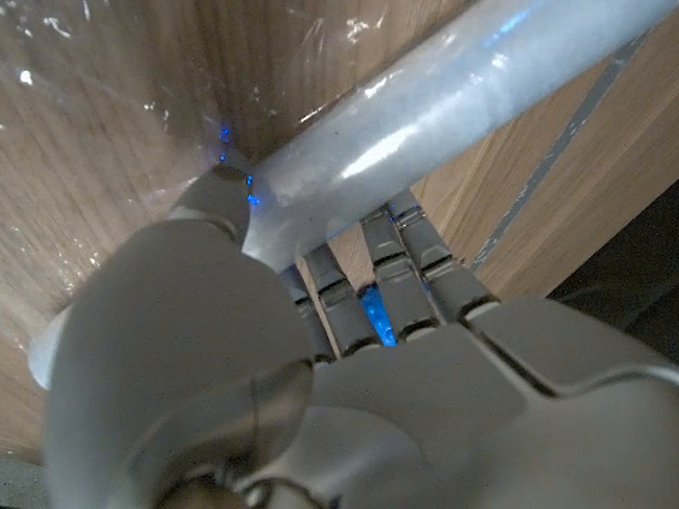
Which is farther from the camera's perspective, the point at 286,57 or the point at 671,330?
the point at 671,330

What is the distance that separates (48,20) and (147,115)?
0.031 m

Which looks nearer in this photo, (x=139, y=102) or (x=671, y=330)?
(x=139, y=102)

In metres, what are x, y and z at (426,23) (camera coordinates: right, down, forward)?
(0.033, -0.081, 0.125)

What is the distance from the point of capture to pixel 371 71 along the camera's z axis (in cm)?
12.8

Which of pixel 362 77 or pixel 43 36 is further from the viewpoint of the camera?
pixel 362 77

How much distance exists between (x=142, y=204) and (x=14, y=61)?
0.053 meters

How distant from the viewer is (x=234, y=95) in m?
0.114

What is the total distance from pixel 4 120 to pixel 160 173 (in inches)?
1.75

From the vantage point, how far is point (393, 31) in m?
0.120

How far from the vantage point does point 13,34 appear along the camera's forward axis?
81mm

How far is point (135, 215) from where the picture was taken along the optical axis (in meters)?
0.129

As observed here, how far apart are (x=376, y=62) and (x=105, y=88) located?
0.096 m

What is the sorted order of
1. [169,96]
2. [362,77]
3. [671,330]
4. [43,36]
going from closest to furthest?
[43,36] < [169,96] < [362,77] < [671,330]

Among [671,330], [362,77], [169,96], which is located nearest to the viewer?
[169,96]

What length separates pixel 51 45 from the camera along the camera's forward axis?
0.085m

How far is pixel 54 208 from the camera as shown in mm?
114

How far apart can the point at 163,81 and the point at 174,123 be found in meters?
0.013

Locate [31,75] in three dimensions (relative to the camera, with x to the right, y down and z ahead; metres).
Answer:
(-0.090, -0.048, 0.088)

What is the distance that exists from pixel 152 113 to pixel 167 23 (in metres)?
0.027

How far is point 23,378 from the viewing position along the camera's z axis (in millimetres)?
169

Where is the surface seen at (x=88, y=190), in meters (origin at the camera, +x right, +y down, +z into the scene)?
(-0.096, -0.023, 0.115)

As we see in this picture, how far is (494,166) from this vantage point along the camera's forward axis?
20.0cm
